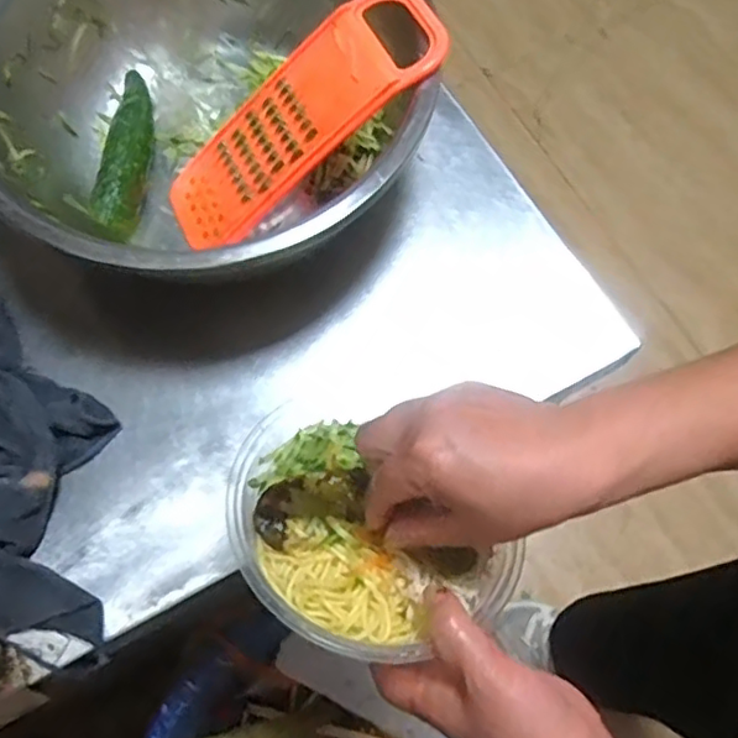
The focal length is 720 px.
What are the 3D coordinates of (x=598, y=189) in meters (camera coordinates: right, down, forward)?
(0.507, -0.397, 1.585)

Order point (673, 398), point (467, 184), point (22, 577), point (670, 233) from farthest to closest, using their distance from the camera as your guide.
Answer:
point (670, 233), point (467, 184), point (22, 577), point (673, 398)

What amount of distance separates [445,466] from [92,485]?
0.941 feet

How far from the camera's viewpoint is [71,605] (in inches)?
18.80

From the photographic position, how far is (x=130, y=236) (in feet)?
1.842

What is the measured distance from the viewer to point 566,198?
1562 mm

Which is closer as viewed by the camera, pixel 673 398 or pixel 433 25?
pixel 673 398

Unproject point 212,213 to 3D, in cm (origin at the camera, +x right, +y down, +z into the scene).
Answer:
(-12.1, -12.0, 54.4)

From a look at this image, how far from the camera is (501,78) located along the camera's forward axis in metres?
1.714

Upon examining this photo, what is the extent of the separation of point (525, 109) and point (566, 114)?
0.097 meters

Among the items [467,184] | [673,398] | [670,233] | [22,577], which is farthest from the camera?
[670,233]

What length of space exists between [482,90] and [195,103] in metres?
1.253

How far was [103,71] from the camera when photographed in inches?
23.22

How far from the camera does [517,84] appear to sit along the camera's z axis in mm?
1711

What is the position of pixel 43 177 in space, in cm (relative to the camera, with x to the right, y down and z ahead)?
(-24.7, -14.6, 53.2)

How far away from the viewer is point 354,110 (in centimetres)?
48.6

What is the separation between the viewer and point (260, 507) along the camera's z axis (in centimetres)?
41.9

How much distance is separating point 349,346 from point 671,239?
1240mm

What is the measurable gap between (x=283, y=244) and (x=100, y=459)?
209 mm

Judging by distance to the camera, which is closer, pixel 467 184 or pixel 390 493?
pixel 390 493

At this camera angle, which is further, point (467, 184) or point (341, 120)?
point (467, 184)

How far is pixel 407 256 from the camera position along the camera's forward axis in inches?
22.11

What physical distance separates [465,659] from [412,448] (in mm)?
105
